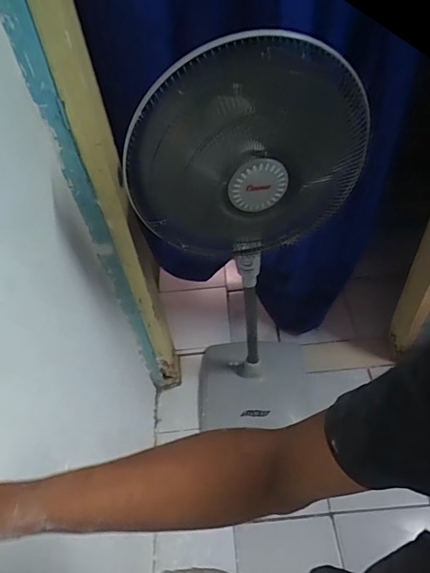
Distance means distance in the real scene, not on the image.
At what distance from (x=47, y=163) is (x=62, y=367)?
0.58m

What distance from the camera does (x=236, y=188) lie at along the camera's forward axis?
73.3 centimetres

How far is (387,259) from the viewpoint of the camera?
154.0cm

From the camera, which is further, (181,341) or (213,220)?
(181,341)

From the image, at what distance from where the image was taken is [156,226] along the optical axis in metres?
0.79

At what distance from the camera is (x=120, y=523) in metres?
0.34

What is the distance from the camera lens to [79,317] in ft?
3.76

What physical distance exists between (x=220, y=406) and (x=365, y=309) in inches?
26.55

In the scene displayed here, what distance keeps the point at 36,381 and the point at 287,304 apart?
860mm

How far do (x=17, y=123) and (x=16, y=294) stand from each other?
41.9cm

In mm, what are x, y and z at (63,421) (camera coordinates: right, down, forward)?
(-424, 378, 1225)

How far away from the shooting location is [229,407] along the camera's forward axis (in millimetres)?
1450

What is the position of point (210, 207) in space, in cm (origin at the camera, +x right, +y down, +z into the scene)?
(-0.8, -13.7, 75.7)

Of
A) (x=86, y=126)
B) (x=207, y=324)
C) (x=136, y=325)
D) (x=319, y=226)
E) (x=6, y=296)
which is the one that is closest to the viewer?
(x=86, y=126)

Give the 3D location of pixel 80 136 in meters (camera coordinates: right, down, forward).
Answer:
(-0.248, -0.277, 0.803)

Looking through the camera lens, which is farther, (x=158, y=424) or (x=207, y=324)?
(x=207, y=324)

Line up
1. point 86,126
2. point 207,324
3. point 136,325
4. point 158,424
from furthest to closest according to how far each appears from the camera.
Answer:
point 207,324, point 158,424, point 136,325, point 86,126

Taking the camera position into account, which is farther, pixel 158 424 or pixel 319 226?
pixel 158 424

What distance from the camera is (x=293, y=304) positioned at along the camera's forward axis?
5.138 ft

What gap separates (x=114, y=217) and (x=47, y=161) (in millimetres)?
185

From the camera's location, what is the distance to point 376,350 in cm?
160.6

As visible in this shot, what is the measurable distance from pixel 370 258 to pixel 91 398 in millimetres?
1023

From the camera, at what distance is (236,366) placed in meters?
1.53
